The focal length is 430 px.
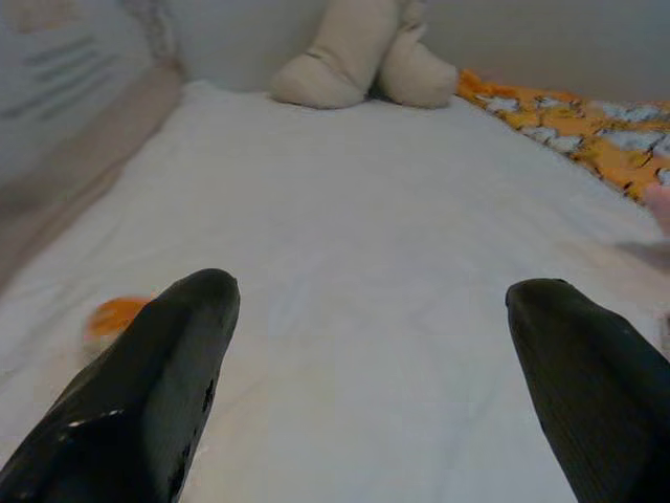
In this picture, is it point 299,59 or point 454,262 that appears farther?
point 299,59

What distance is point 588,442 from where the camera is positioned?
0.231 ft

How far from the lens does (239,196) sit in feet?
1.873

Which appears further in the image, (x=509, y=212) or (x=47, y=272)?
(x=509, y=212)

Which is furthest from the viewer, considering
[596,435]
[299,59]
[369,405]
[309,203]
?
[299,59]

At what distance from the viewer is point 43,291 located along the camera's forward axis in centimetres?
37.3

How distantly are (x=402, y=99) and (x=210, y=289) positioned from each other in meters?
1.030

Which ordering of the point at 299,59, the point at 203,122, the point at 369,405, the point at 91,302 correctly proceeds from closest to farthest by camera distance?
the point at 369,405 → the point at 91,302 → the point at 203,122 → the point at 299,59

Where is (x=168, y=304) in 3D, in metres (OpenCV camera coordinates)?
(-0.031, 0.009, 0.078)

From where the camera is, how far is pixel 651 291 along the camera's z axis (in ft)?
1.469

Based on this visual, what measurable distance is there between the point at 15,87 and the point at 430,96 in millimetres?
818

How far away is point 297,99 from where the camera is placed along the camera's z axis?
948 millimetres

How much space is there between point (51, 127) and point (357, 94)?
2.177 feet

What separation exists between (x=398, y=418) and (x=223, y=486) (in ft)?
0.407

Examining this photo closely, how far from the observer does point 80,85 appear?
57.6cm

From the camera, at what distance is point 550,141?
0.873 m

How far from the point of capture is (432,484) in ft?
0.874

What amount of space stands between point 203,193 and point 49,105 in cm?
20.0

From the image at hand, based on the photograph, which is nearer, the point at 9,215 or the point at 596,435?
the point at 596,435

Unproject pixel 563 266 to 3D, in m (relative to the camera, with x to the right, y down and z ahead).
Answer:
(0.256, 0.016, 0.483)

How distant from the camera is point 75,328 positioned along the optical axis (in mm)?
340

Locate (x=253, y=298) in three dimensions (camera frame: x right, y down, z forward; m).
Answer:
(-0.079, 0.042, 0.396)

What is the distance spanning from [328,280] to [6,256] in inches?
12.03
